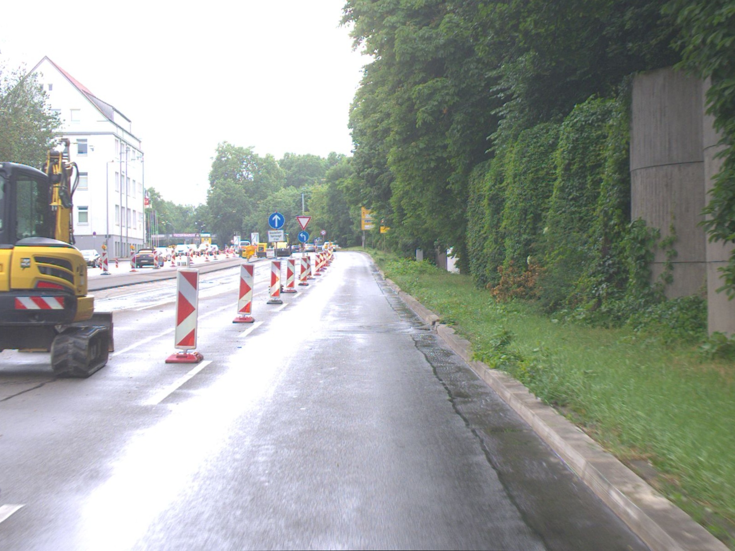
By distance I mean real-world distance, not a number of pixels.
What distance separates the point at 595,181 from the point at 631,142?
5.66 metres

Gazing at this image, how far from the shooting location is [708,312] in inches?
877

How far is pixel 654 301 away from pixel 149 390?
10344mm

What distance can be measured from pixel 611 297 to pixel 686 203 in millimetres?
2718

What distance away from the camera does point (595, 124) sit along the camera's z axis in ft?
106

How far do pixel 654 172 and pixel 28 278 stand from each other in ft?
36.4

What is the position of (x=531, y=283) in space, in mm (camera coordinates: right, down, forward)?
(3859, 195, 37005)

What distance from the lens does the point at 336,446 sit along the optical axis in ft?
40.2

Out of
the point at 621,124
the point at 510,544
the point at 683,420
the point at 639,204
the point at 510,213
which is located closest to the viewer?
the point at 510,544

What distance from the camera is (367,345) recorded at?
2491 centimetres

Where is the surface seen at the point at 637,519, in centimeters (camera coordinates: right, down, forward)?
(147, 132, 856)

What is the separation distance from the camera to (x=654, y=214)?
25150mm

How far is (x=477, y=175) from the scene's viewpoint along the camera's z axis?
49.4 metres

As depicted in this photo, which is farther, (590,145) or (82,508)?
(590,145)

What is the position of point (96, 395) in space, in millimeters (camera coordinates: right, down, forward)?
(-2777, 1221, 16115)

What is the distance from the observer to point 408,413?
14.6 metres

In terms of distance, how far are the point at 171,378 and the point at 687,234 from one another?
952 centimetres

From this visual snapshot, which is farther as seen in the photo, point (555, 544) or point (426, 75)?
point (426, 75)

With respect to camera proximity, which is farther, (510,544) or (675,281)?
(675,281)

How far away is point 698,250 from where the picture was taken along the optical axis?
24.0 m

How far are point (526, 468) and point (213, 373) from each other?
8.51m

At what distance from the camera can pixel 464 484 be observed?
1042 cm

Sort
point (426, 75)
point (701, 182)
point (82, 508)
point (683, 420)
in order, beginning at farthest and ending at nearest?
point (426, 75), point (701, 182), point (683, 420), point (82, 508)
